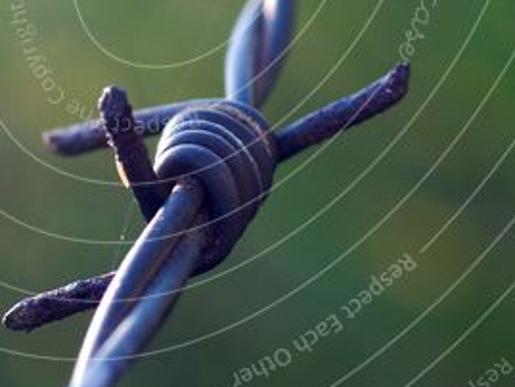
> Distance of the wire knot located at (221, 163) from the lens? Answer in a sentence.
Its depth is about 7.5 inches.
> Distance of the rusty barb located at (180, 165) from the lens? Answer in a sentence.
Its depth is about 7.6 inches.
> Distance of point (232, 184) from the lens? Answer in a sentence.
Its depth is about 7.5 inches.
> Distance of point (131, 330) from the lens? Answer in a sentence.
Its depth is about 7.3 inches.
> Distance from point (131, 330) to the rusty barb located at (180, 165)? Tell me briefly.
Around 0.6 inches.
